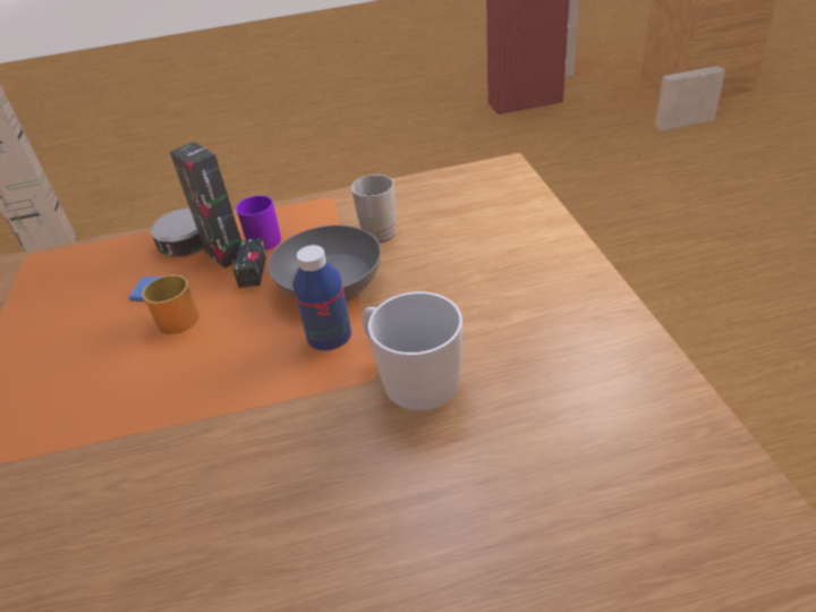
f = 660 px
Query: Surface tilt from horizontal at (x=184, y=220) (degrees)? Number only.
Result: 0
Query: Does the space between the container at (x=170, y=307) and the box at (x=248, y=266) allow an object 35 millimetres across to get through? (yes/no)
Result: yes
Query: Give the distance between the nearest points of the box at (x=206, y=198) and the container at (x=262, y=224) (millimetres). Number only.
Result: 13
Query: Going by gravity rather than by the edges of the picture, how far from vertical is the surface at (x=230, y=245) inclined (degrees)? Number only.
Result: 0
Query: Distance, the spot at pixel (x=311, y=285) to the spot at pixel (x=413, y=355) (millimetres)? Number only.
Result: 159
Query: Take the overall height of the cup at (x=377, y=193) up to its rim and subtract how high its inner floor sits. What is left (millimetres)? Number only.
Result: 78
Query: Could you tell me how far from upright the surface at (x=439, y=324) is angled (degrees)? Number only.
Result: 4
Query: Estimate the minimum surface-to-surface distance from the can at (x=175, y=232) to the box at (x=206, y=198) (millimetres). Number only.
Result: 7
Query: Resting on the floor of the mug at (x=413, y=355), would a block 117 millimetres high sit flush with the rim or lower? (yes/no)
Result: no
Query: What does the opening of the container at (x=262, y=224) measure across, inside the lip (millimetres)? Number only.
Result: 49
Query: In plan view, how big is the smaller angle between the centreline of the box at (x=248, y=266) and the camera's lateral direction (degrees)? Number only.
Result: 88
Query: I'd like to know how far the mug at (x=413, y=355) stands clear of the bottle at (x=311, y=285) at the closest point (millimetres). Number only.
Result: 35
